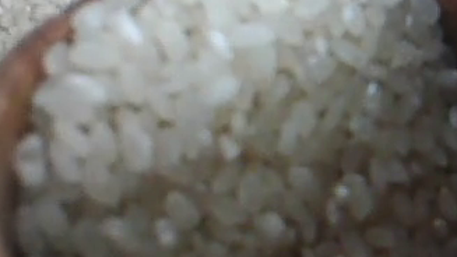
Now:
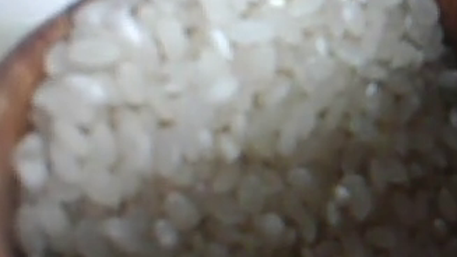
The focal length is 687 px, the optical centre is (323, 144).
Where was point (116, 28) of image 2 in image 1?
moved
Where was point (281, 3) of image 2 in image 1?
moved
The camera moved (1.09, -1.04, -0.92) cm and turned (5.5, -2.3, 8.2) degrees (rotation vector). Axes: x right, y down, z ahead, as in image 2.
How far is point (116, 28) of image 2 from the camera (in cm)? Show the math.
In image 1: it moved, so can't triangulate
Depth: about 8.5 cm
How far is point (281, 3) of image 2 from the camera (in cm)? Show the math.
In image 1: it moved, so can't triangulate
Depth: about 9.2 cm
